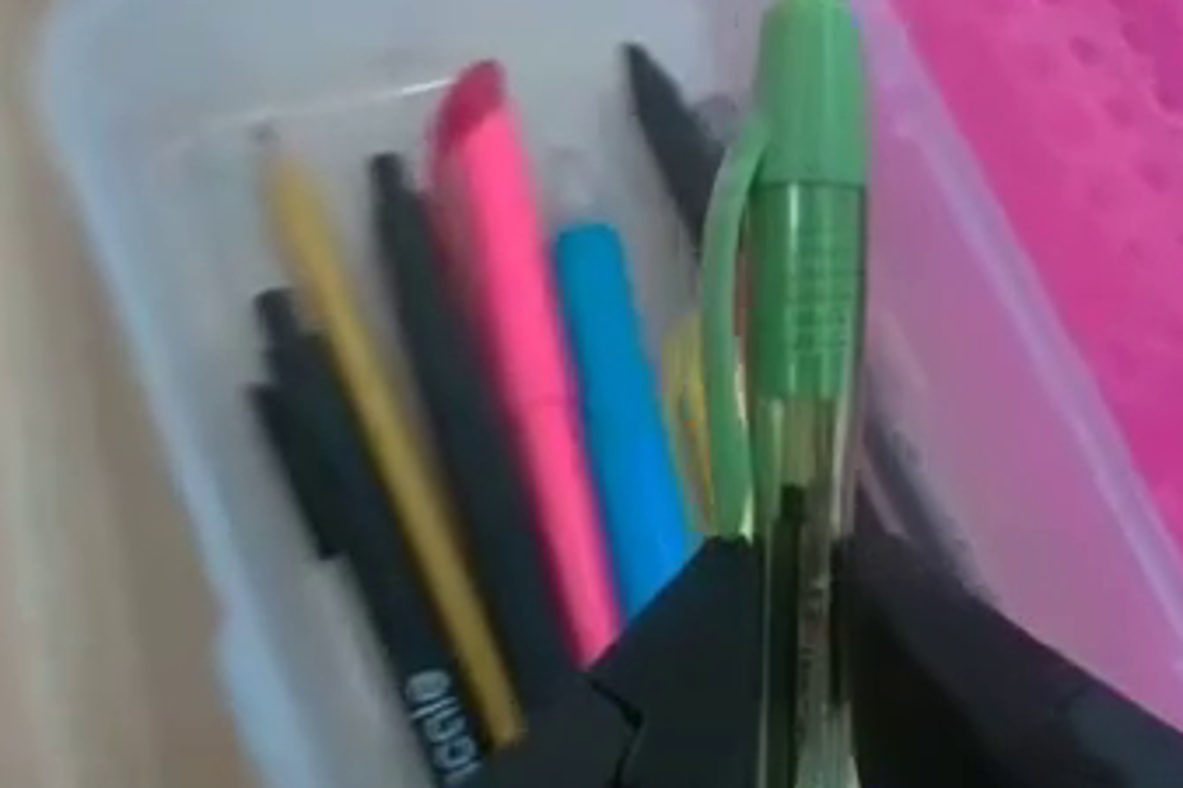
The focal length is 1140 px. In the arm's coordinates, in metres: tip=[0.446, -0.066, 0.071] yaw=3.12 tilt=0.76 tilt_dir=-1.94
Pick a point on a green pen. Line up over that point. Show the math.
Green pen: at (796, 243)
Spot straight below the gripper: (590, 669)
Error right in the image ≈ -0.007 m (measured parallel to the ground, though from here the point appears right of the landing spot)
Error up in the image ≈ 0.027 m
Image right, in the arm's axes = (cos(yaw), sin(yaw)) = (cos(3.12), sin(3.12)) = (-1.000, 0.022)
Image up, in the arm's axes = (-sin(yaw), cos(yaw)) = (-0.022, -1.000)
Move = error right × image right + error up × image up = -0.007 × (-1.000, 0.022) + 0.027 × (-0.022, -1.000) = (0.006, -0.027) m
New position = tip + move = (0.446, -0.066) + (0.006, -0.027) = (0.452, -0.093) m
Distance to move = √(0.006² + (-0.027)²) = 0.028 m
Already lined up (within 0.02 m)? 0.028 ≥ 0.02, so no
